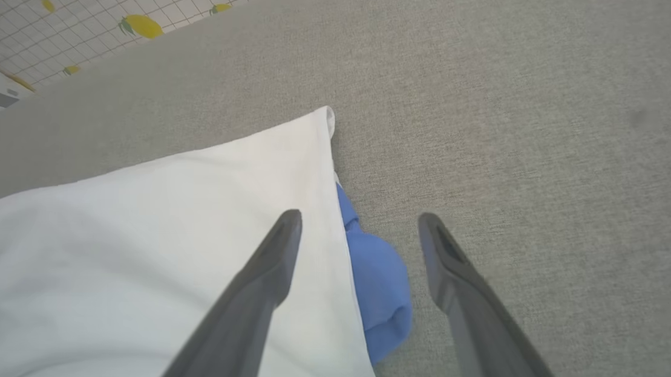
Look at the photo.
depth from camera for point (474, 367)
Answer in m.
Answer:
~0.061 metres
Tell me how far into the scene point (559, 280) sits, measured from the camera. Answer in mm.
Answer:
~139 millimetres
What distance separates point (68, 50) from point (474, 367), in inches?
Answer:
~52.7 inches
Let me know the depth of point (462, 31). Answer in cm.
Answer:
~23.1 centimetres
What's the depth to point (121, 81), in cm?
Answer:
~36.4 centimetres
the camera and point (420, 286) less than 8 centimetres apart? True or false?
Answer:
false
